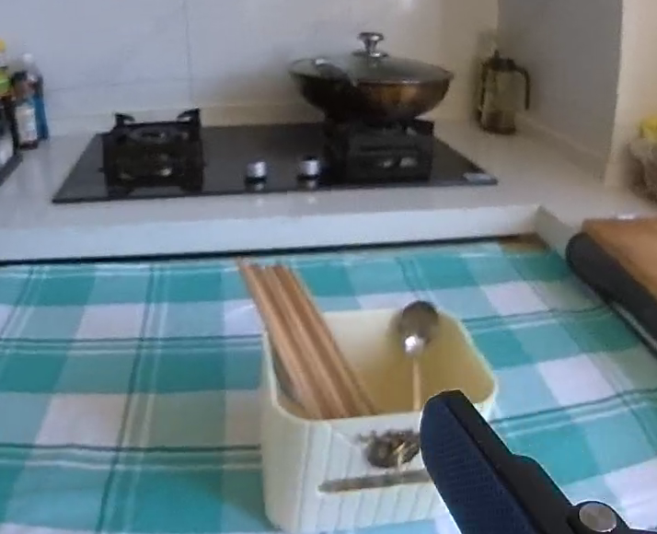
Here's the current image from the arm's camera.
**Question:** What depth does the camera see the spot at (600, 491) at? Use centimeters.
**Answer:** 45.3 centimeters

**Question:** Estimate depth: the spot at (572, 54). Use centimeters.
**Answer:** 106.0 centimeters

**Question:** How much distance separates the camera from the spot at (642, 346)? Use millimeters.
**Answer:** 650 millimeters

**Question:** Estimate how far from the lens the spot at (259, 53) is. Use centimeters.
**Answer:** 124.7 centimeters

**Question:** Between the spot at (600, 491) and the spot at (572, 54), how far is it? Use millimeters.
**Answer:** 911 millimeters

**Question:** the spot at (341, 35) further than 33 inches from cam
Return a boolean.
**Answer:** true

